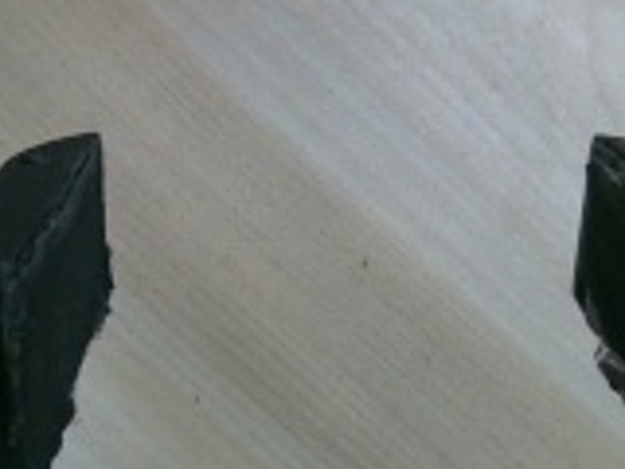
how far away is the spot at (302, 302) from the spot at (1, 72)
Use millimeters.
78 millimeters.
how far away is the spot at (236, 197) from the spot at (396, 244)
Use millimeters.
35 millimeters.
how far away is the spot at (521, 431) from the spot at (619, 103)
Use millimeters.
74 millimeters.
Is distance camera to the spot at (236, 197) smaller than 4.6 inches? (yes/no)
No.
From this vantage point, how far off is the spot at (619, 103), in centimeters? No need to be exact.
19 centimeters.
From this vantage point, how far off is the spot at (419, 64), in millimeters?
182 millimeters.
